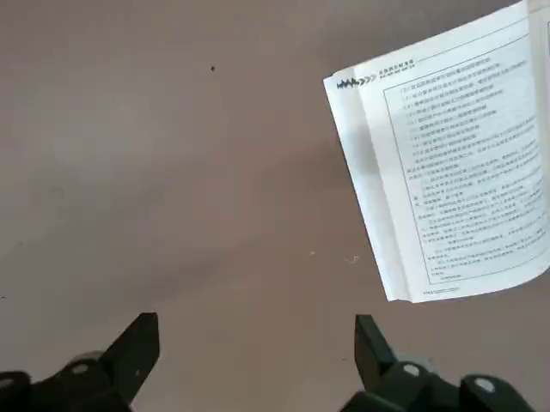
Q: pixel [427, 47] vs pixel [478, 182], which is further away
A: pixel [478, 182]
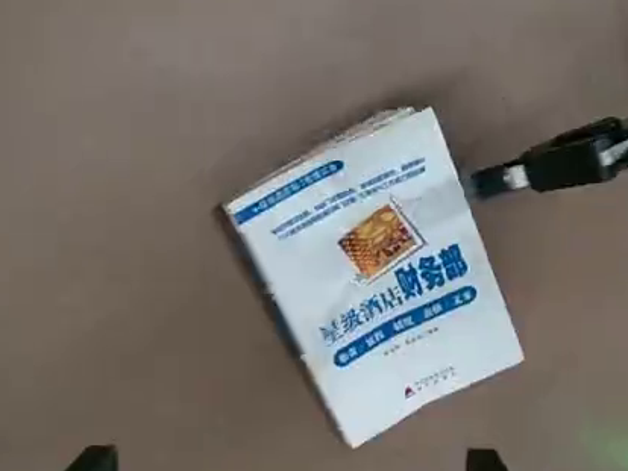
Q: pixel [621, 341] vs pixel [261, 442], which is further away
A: pixel [621, 341]
